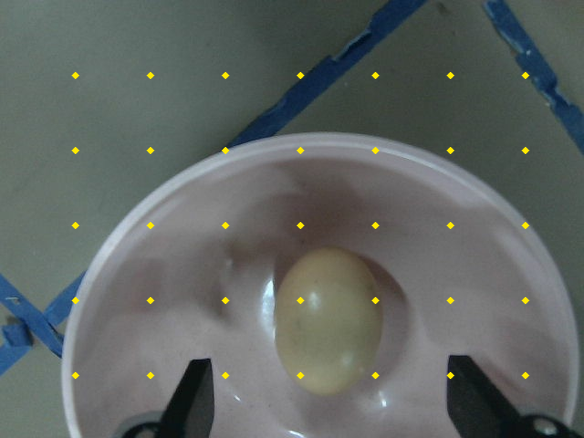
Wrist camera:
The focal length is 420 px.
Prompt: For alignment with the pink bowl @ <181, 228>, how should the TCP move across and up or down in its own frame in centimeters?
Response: left: 4.9cm, up: 5.7cm

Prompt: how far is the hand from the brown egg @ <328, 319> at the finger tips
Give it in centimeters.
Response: 2.6cm

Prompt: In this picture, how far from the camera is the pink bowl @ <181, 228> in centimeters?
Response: 13.6cm

